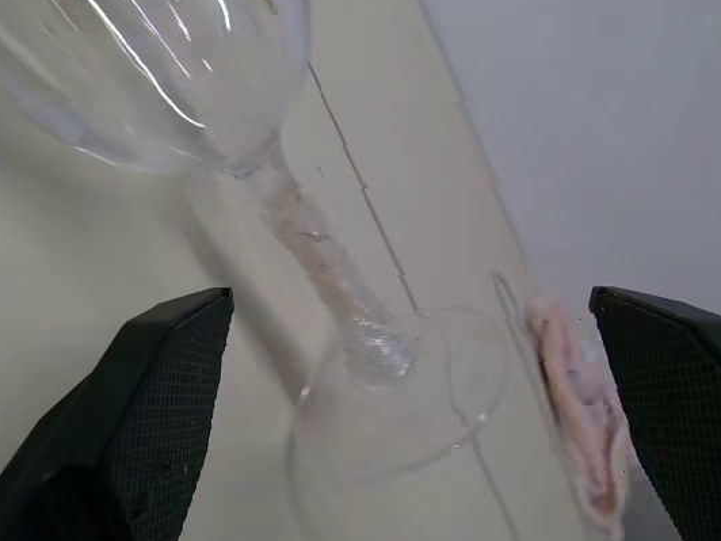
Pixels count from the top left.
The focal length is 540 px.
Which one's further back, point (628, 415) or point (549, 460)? point (549, 460)
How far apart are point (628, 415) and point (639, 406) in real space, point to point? 5mm
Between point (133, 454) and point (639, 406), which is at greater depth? point (639, 406)
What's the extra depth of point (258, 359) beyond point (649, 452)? 70mm
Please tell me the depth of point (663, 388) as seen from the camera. 79mm
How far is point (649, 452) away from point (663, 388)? 11mm
